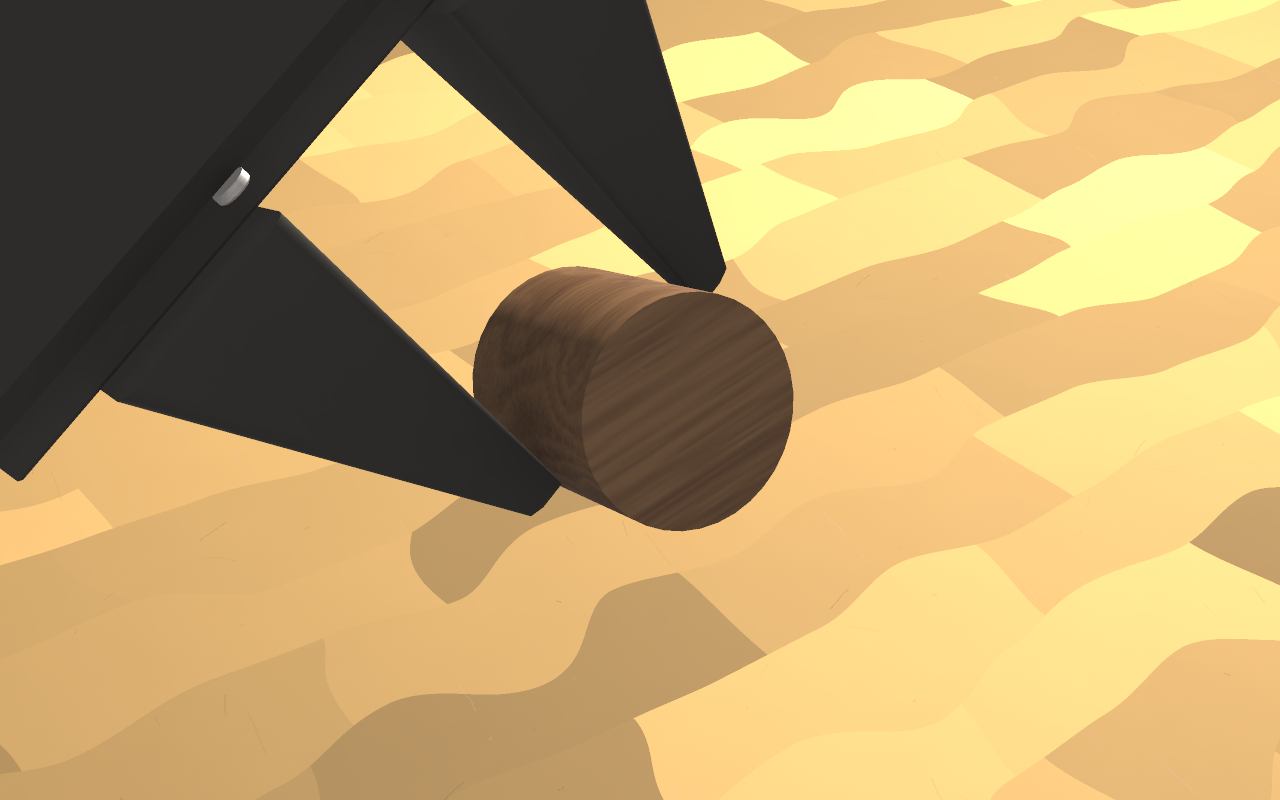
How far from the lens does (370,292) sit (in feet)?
3.225

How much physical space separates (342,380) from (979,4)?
1.210 metres

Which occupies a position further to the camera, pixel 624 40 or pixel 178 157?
pixel 624 40

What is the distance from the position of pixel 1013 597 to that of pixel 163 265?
0.614 m

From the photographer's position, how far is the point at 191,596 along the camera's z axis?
2.521 feet

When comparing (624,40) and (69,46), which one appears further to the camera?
(624,40)

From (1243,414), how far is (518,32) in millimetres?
754

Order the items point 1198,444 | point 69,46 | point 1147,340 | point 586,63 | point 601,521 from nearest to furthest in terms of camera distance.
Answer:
point 69,46 → point 586,63 → point 601,521 → point 1198,444 → point 1147,340

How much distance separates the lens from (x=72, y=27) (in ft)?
0.654

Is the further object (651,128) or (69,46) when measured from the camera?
(651,128)

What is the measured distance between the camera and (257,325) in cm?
21.3

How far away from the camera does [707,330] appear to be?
0.776 ft

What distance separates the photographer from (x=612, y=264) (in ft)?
3.332

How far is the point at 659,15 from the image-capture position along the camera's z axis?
1.325 meters

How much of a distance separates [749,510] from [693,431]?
594 millimetres

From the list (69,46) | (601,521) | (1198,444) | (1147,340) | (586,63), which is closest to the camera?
(69,46)

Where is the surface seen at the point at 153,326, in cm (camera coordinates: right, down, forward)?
(-5.8, -0.9, 21.7)

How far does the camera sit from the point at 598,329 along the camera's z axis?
0.234m

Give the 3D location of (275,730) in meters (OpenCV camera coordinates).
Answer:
(-0.141, 0.128, 0.703)

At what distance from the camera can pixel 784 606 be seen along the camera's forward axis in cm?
77.3

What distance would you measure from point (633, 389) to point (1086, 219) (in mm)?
889

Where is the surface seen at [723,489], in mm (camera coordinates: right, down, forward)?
(11, 12, 242)

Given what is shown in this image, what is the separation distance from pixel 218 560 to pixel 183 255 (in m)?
0.592
